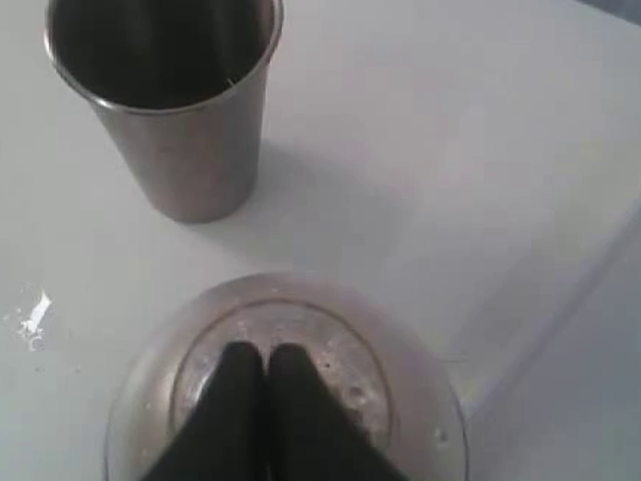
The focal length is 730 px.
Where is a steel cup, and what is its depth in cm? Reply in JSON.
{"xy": [166, 64], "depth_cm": 35.2}
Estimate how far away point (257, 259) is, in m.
0.37
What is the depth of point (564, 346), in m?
0.34
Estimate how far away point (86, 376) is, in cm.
34.4
